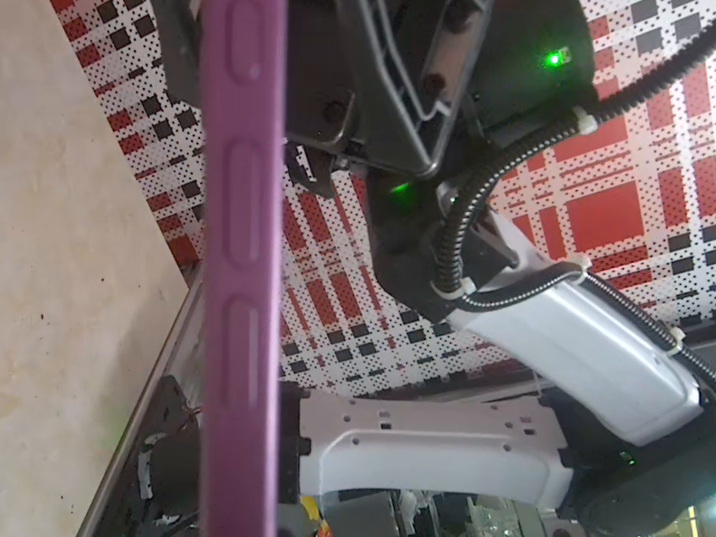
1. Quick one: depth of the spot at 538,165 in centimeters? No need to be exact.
approximately 69 centimeters
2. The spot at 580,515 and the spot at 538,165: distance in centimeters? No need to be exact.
approximately 37 centimeters
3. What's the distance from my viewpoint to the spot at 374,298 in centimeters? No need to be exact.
approximately 77 centimeters
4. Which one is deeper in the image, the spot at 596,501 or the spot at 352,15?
the spot at 596,501
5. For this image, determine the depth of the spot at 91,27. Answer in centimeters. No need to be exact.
approximately 60 centimeters
